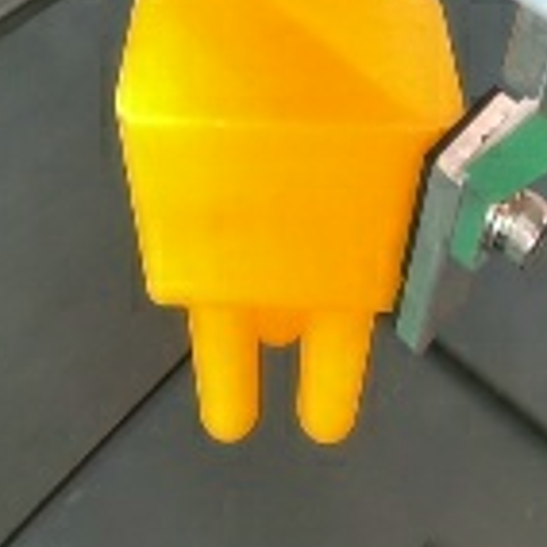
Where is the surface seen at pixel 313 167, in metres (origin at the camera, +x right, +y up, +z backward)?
(0.008, 0.015, -0.117)

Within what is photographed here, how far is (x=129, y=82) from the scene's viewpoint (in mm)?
120

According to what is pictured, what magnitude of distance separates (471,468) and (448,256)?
12.88 inches

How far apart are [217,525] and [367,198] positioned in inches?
12.40

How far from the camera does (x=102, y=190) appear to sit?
1.417 ft

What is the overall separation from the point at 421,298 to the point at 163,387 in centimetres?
35.2

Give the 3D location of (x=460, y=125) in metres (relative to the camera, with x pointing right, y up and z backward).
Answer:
(0.034, 0.020, -0.111)

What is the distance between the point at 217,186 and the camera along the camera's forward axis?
0.394ft

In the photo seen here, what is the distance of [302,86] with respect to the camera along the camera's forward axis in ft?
0.386

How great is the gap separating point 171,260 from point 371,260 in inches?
1.71

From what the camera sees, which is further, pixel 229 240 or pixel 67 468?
pixel 67 468

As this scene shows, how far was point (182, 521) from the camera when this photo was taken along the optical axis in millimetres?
400

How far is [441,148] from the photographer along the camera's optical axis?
111mm

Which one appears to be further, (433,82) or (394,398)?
(394,398)

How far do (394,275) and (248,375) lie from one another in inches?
2.12

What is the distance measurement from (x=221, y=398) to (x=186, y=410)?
0.281m

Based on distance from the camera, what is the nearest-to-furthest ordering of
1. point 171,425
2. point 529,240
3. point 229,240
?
point 529,240, point 229,240, point 171,425

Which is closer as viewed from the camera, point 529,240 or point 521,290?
point 529,240

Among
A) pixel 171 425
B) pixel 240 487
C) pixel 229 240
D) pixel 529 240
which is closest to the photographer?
pixel 529 240

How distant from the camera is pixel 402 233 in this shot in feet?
0.412

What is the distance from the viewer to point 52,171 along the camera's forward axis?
414 millimetres

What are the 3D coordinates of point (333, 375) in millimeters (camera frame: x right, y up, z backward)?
(16, -21, -166)

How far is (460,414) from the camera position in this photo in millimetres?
434
